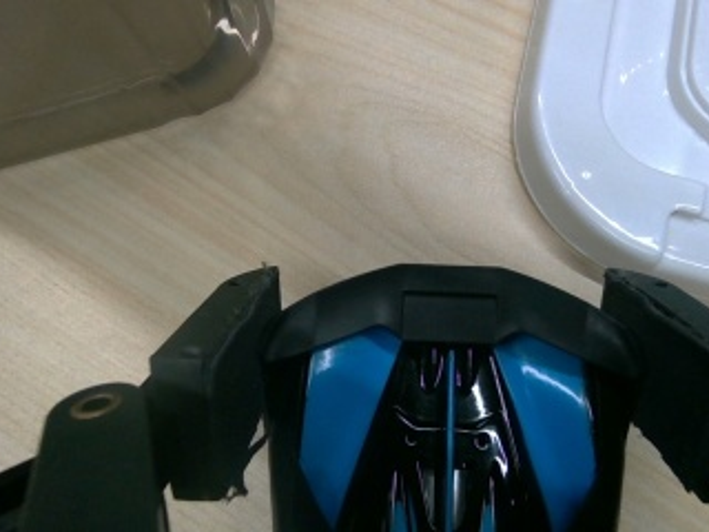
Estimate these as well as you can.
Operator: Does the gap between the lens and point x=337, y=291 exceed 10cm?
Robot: No.
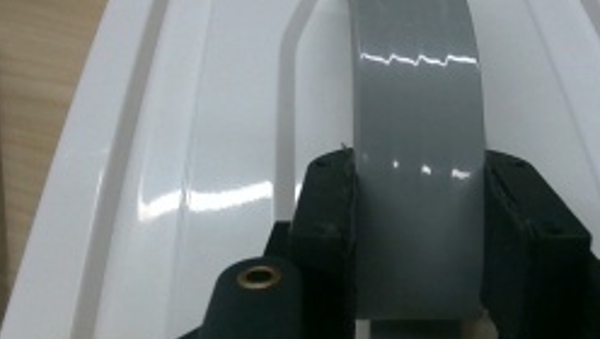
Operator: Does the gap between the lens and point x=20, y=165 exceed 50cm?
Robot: No.
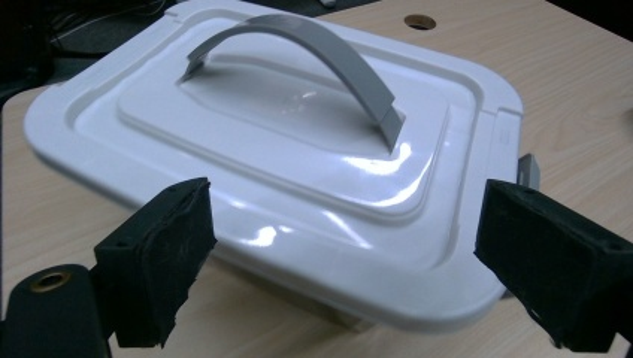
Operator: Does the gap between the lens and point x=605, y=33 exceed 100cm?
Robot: No.
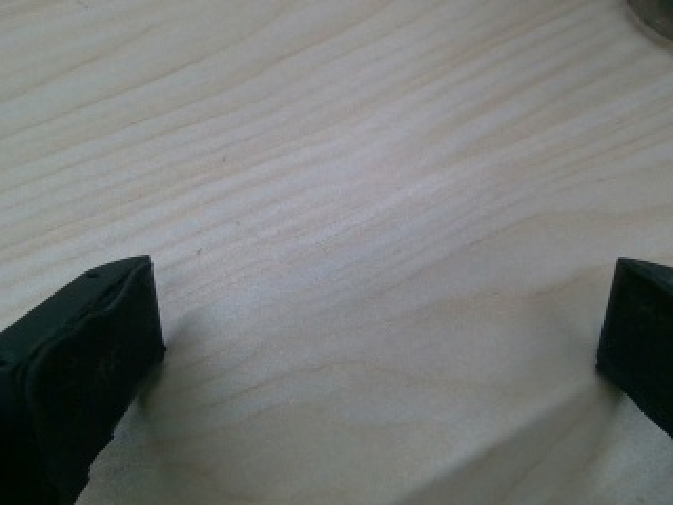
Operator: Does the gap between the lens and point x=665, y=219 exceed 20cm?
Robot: No.
